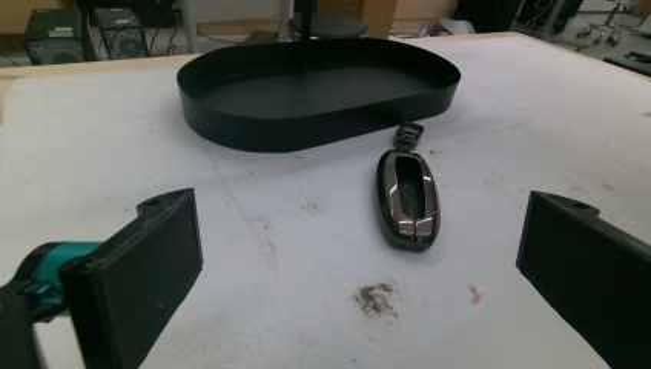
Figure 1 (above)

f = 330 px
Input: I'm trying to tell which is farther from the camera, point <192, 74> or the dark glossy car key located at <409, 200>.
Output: Point <192, 74>.
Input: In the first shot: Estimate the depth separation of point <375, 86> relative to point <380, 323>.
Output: 21.8 cm.
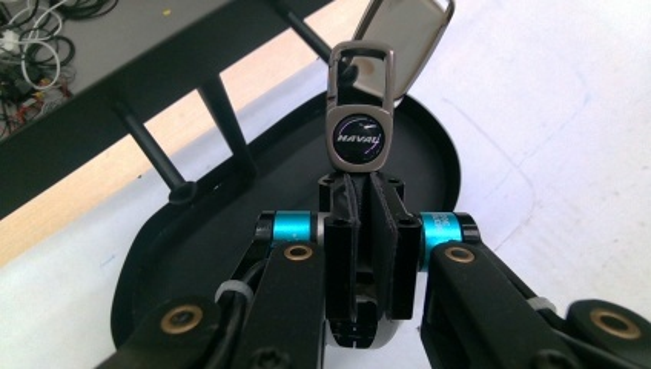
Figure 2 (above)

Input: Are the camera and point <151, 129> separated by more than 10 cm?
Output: Yes.
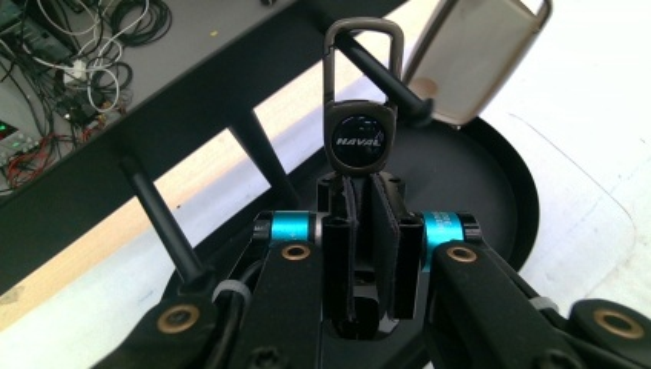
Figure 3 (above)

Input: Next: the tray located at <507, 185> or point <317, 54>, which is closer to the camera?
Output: Point <317, 54>.
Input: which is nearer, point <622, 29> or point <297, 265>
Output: Point <297, 265>.
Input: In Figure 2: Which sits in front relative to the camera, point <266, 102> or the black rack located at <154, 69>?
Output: The black rack located at <154, 69>.
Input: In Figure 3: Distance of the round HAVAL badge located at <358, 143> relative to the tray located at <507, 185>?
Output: 21.6 cm.
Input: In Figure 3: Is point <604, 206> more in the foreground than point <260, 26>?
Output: No.
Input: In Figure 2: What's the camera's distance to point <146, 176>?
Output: 29.2 cm.
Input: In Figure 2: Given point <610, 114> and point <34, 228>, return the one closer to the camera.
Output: Point <34, 228>.
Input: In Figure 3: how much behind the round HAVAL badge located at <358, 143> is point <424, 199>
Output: 17.5 cm.
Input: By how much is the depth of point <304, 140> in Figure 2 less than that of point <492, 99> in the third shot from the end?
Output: 9.5 cm.
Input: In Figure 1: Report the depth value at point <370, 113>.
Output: 28.6 cm.
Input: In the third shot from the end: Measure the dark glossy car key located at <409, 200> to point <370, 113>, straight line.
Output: 10.2 cm.
